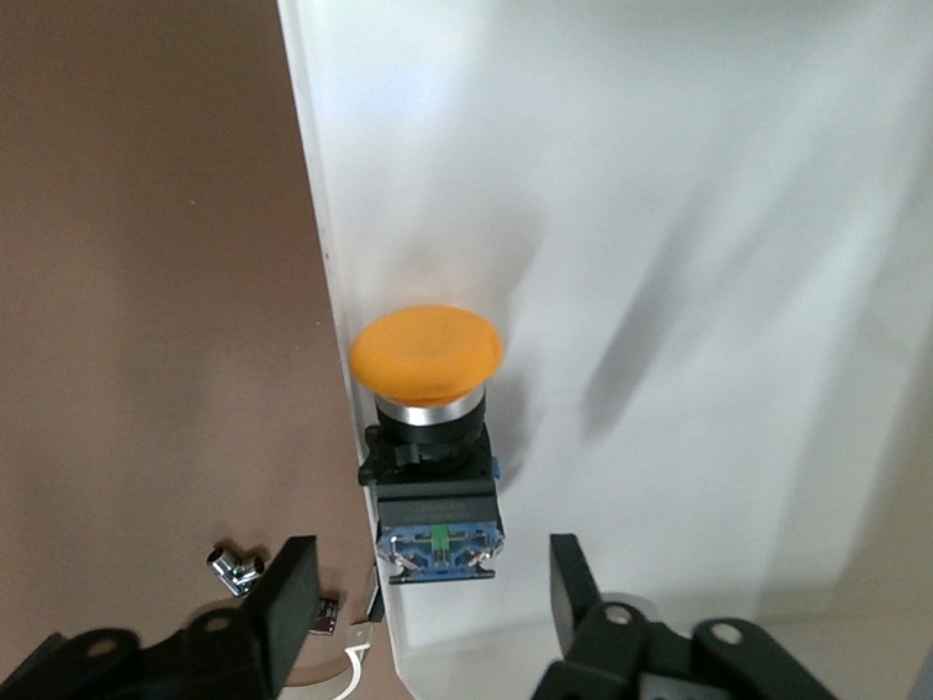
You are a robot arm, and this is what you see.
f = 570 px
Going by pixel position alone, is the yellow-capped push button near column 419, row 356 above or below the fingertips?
Above.
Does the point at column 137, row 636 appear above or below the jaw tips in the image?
Below.
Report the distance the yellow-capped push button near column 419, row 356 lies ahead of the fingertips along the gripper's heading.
About 3.1 in.
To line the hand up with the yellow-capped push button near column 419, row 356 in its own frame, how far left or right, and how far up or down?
Left 0.4 in; up 1.9 in.
